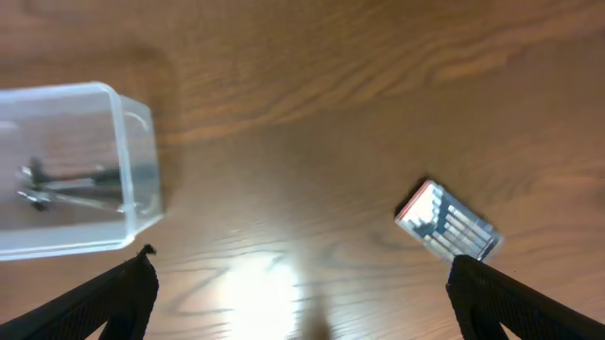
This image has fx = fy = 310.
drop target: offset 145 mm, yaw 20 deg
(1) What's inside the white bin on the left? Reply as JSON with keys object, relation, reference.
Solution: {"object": "dark tool-like item", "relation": "in", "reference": "white bin"}
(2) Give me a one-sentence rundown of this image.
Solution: A wrist-camera view looks down at a wooden surface with a white bin holding a dark item on the left, a small white-topped block with reddish sides on the right, and black gripper fingers at the bottom corners.
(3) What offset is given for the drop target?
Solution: 145 mm
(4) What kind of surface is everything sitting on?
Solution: brown wood-grain tabletop
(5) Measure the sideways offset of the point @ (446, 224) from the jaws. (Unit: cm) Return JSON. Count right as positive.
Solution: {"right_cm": 19.9}
